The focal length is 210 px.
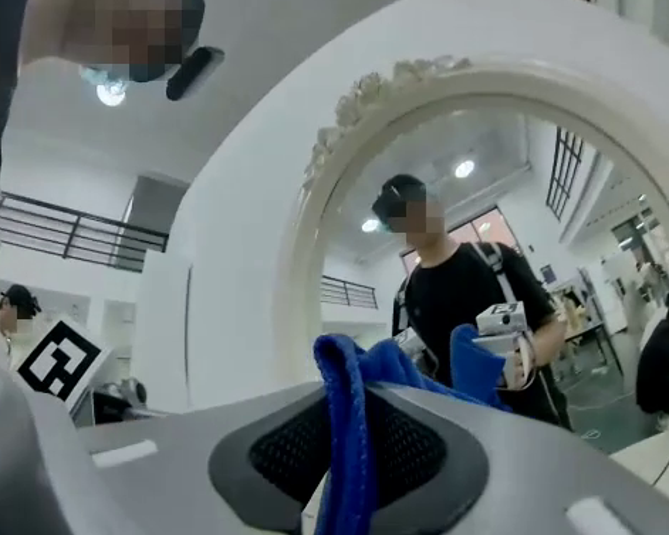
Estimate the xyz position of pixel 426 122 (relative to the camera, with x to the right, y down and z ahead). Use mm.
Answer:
(139, -228, 280)

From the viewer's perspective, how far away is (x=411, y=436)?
0.061m

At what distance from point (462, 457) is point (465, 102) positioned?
36.1cm

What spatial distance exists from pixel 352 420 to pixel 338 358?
1.10 inches

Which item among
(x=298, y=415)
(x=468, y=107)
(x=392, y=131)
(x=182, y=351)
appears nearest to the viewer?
(x=298, y=415)

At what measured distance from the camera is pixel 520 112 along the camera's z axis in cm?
17.5

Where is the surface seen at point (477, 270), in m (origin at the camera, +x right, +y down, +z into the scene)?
(0.401, 0.006, 0.527)

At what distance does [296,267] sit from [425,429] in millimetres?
300

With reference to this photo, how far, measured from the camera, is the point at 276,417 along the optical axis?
0.065 meters

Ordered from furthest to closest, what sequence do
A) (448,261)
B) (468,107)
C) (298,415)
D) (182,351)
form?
(182,351) > (448,261) > (468,107) > (298,415)

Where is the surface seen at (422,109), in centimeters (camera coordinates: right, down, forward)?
(12.5, -23.5, 26.1)

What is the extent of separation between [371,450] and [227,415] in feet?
0.205

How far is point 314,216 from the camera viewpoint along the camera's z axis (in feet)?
1.130

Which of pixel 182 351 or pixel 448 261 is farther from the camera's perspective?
pixel 182 351

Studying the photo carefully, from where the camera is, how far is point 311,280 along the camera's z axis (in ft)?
1.160

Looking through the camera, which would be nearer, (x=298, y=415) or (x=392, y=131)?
(x=298, y=415)

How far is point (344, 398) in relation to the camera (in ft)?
0.270

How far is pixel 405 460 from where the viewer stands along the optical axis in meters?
0.062

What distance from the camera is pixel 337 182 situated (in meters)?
0.344

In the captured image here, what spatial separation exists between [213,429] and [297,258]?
0.295 meters

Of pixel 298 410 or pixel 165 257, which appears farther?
pixel 165 257

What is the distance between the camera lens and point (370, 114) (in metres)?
0.282

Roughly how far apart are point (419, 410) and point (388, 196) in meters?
0.608
